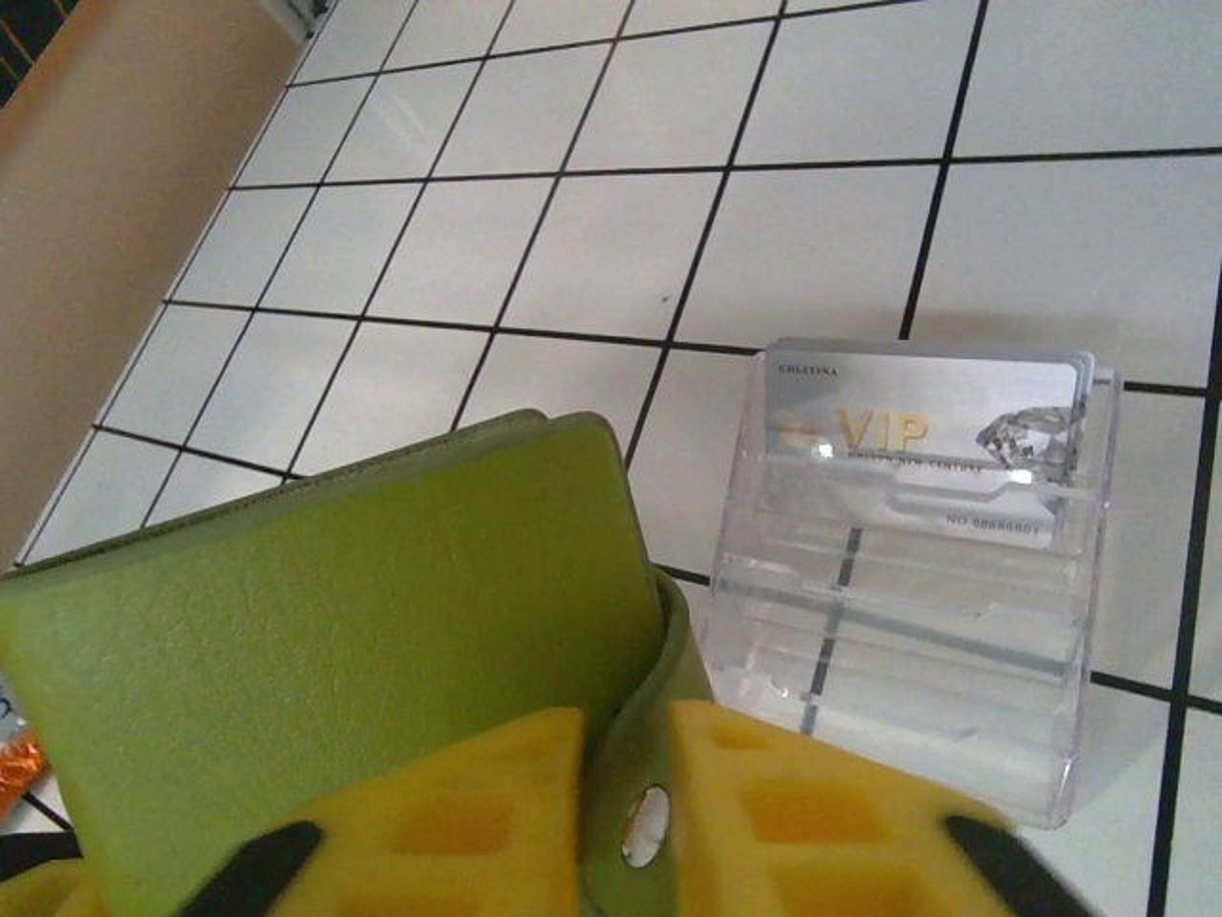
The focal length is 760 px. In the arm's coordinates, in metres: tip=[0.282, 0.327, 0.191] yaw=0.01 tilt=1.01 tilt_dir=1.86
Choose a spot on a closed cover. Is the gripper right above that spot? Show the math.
Closed cover: pixel (363, 650)
Going straight down, the gripper lands at: (627, 745)
Offset right in the image ≈ -0.025 m
Offset up in the image ≈ 0.009 m
Image right, in the arm's axes = (cos(yaw), sin(yaw)) = (cos(0.01), sin(0.01)) = (1.000, 0.010)
Image up, in the arm's axes = (-sin(yaw), cos(yaw)) = (-0.010, 1.000)
Move = offset right × image right + offset up × image up = -0.025 × (1.000, 0.010) + 0.009 × (-0.010, 1.000) = (-0.025, 0.009) m
Target = tip + move = (0.282, 0.327) + (-0.025, 0.009) = (0.257, 0.336) m
Length of the move = √((-0.025)² + 0.009²) = 0.027 m
Lined up (within 0.02 m)? 0.027 ≥ 0.02, so no
